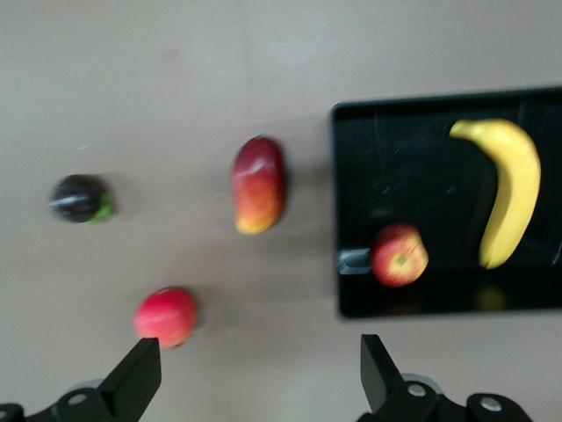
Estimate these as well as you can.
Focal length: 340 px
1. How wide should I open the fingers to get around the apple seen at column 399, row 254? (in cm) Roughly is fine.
7 cm.
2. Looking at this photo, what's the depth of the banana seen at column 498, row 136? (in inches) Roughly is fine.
15 in.
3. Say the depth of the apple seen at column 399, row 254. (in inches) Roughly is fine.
16 in.
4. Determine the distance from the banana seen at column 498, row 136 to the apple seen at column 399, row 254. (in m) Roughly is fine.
0.17 m.
